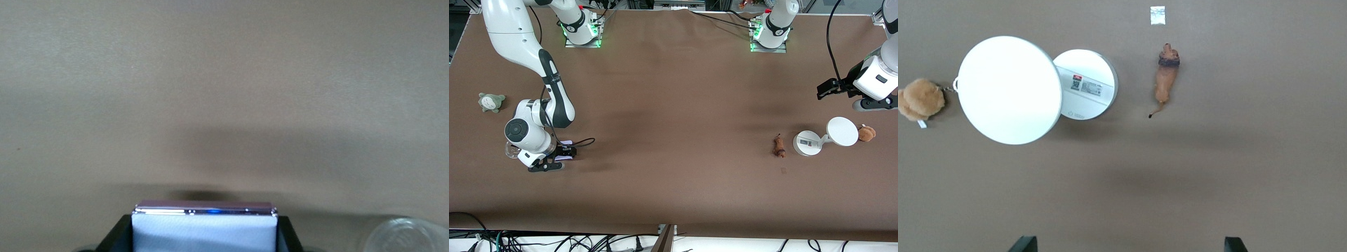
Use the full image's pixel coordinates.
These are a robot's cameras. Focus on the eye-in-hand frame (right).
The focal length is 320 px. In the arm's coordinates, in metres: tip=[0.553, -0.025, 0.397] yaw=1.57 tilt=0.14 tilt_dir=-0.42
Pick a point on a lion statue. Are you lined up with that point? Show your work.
Lion statue: at (1167, 80)
Spot straight below the gripper: (1158, 111)
Gap right in the picture: about 0.017 m
Gap up in the picture: about 0.058 m
Picture right, in the arm's axes = (cos(yaw), sin(yaw)) = (cos(1.57), sin(1.57)) = (0.001, 1.000)
Picture up, in the arm's axes = (-sin(yaw), cos(yaw)) = (-1.000, 0.001)
Move = gap right * picture right + gap up * picture up = 0.017 * (0.001, 1.000) + 0.058 * (-1.000, 0.001) = (-0.058, 0.017) m
Goal = tip + move = (0.553, -0.025) + (-0.058, 0.017) = (0.495, -0.008) m
Distance to move = sqrt((-0.058)^2 + 0.017^2) = 0.060 m
Lined up (within 0.02 m)? 0.060 >= 0.02, so no
